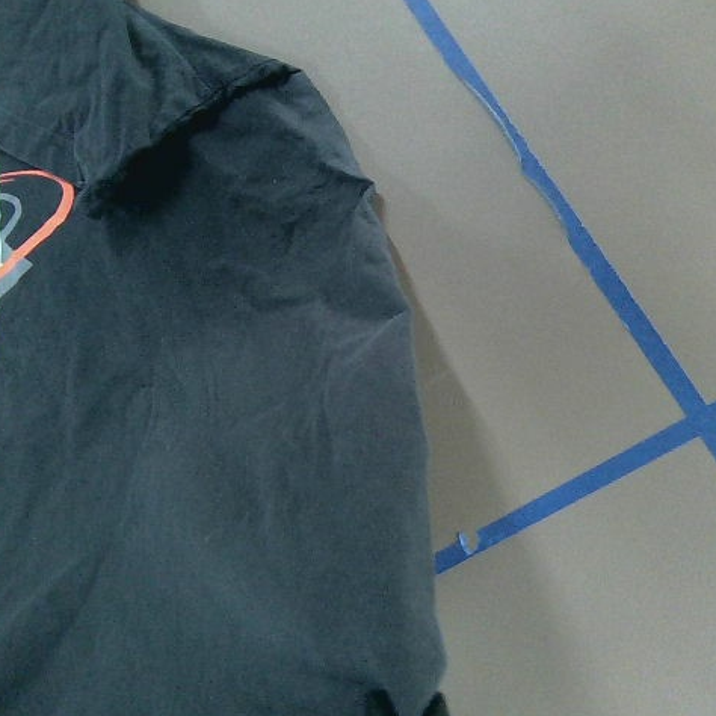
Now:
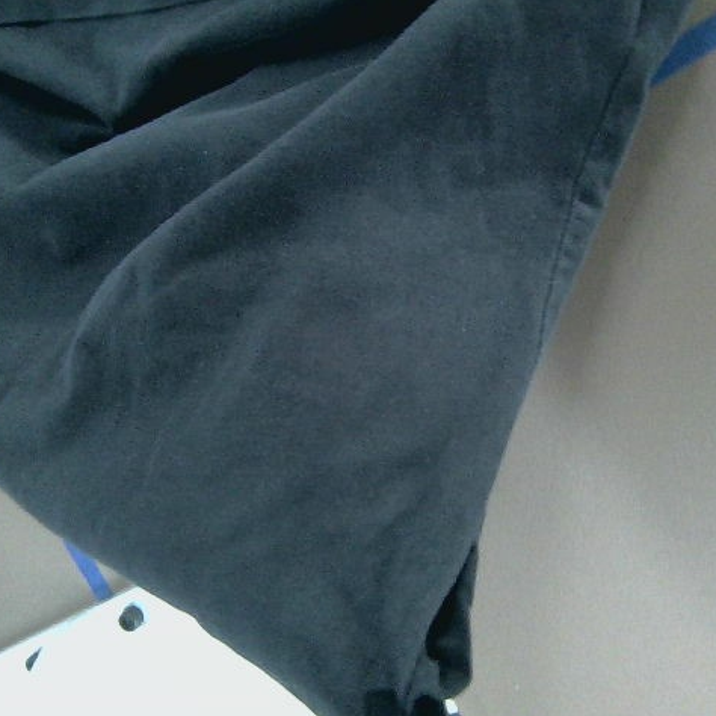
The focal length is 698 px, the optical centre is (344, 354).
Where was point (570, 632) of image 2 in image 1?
out of view
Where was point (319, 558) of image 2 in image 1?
out of view
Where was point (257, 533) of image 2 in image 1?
out of view
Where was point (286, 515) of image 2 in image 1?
out of view
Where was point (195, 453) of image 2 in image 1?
out of view
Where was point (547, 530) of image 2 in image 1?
out of view
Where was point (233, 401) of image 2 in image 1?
out of view
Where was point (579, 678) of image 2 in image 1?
out of view
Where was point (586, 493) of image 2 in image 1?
out of view
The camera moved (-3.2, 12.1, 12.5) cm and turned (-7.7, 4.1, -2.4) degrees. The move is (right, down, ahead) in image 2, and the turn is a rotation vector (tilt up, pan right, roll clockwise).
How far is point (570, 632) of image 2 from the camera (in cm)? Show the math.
Match in image 1: out of view, so can't triangulate
Depth by eye ≈ 26.1 cm
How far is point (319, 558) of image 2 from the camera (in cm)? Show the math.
Match in image 1: out of view, so can't triangulate
Depth by eye ≈ 18.1 cm
